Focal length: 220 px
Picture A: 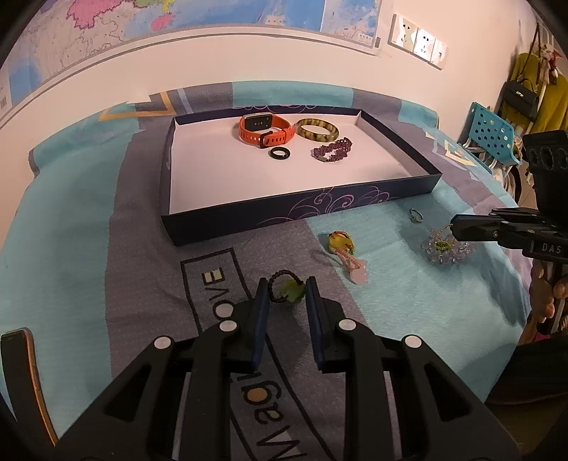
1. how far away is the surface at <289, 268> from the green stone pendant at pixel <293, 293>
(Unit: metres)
0.024 meters
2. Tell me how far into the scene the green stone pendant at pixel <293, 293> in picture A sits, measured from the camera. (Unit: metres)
0.128 meters
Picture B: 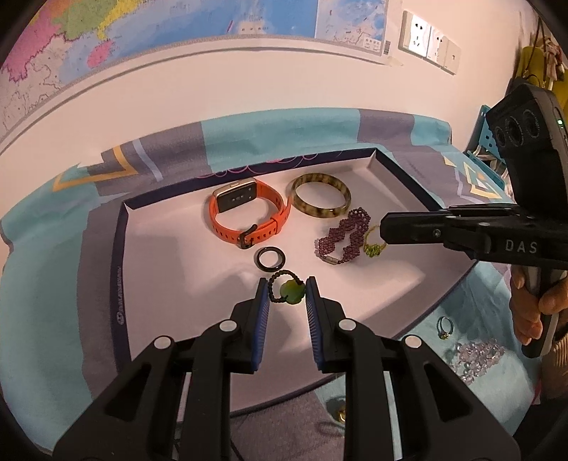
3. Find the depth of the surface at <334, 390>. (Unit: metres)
0.110 meters
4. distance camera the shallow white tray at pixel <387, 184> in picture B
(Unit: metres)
0.249 meters
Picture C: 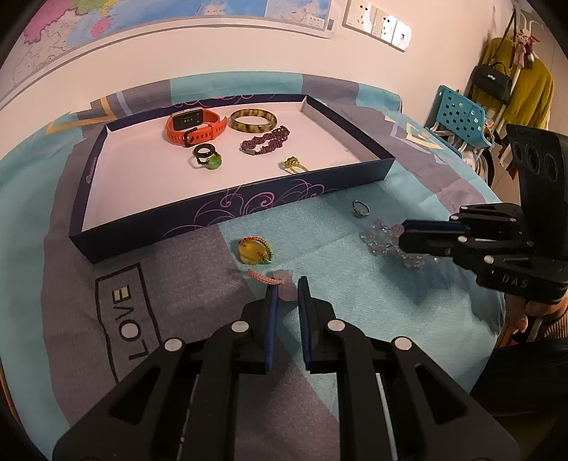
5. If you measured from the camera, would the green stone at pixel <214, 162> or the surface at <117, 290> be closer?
The surface at <117, 290>
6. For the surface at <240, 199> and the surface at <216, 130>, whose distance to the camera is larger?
The surface at <216, 130>
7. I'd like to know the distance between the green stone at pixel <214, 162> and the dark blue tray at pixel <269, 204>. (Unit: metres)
0.069 meters
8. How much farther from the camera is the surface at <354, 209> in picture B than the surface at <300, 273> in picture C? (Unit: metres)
0.067 meters
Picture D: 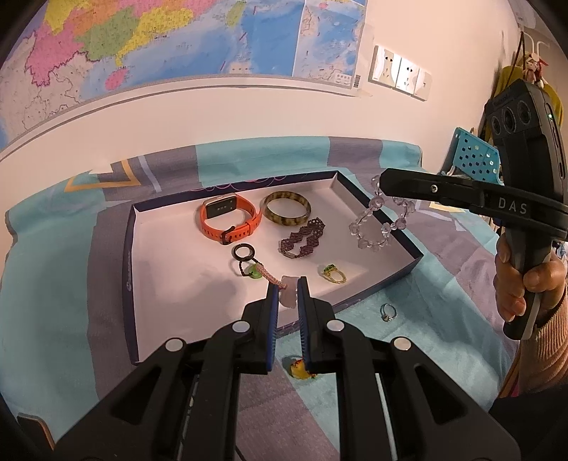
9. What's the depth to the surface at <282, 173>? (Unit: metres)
0.372 meters
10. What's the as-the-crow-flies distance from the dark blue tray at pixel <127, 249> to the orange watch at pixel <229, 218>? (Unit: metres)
0.127 meters
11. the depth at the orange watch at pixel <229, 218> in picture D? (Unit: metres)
0.259 meters
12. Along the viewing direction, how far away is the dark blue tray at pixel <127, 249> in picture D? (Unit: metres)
0.173 meters
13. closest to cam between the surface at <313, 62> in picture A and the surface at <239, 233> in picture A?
The surface at <239, 233> in picture A
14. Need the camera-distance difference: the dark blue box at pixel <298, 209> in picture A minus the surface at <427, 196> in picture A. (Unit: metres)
-0.063 meters
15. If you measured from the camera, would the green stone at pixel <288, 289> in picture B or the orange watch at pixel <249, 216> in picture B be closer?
The green stone
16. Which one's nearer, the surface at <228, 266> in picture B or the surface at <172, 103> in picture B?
The surface at <228, 266> in picture B
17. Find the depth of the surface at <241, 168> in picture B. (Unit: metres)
0.200 meters
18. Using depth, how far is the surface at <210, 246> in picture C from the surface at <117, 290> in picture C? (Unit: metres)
0.074 meters
